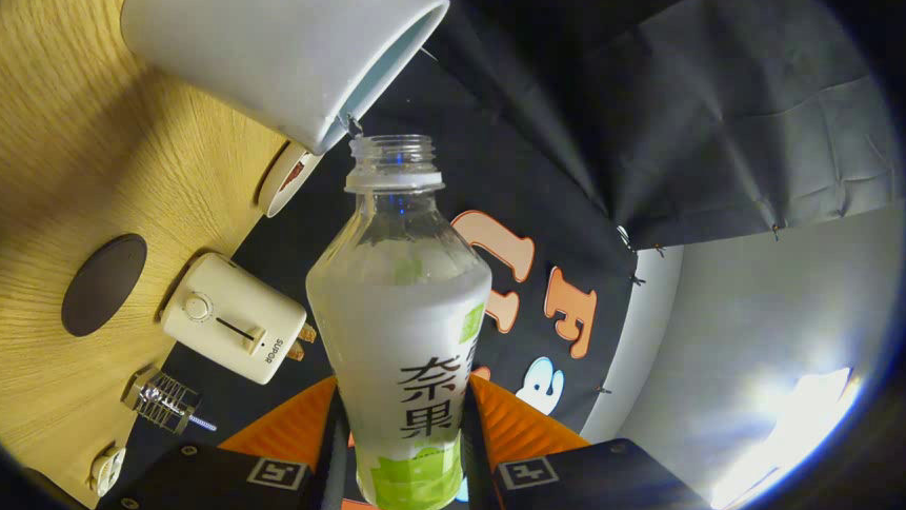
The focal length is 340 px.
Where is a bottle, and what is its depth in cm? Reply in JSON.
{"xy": [400, 277], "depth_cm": 8.3}
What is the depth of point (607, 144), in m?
0.831
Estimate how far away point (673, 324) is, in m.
1.587
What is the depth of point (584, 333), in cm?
89.6
